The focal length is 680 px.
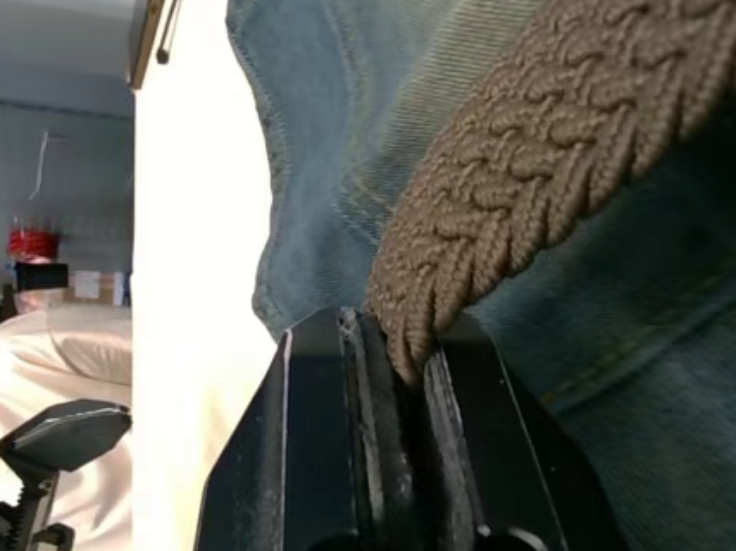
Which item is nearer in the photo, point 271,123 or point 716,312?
point 716,312

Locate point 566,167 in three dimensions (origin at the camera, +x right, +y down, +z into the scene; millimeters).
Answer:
(20, -11, 68)

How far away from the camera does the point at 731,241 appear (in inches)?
3.43

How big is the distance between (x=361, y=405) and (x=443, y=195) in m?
0.027

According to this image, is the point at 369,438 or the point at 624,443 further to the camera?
the point at 624,443

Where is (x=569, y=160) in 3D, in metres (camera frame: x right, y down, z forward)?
(0.020, -0.011, 0.068)

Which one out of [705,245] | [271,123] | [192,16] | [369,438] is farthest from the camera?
[192,16]

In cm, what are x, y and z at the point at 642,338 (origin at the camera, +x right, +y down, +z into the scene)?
(4.0, 0.9, 9.9)

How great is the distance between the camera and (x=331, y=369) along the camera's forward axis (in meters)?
0.068

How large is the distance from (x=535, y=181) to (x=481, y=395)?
0.073ft

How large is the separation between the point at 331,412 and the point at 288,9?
0.940 feet

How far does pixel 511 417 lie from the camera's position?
65mm

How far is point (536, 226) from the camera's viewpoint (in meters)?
0.067

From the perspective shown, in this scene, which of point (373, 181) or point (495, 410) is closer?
point (495, 410)

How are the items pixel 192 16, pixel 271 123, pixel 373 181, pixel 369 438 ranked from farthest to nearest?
pixel 192 16, pixel 271 123, pixel 373 181, pixel 369 438

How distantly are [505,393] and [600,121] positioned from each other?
2.8cm

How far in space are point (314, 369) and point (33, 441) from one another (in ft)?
0.779

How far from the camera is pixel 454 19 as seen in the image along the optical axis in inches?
6.39

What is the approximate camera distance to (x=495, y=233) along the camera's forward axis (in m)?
0.070

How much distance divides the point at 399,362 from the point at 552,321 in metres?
0.045

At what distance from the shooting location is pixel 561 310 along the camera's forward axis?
0.108 m

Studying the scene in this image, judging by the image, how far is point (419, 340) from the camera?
72 mm

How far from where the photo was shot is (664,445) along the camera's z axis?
0.097 metres
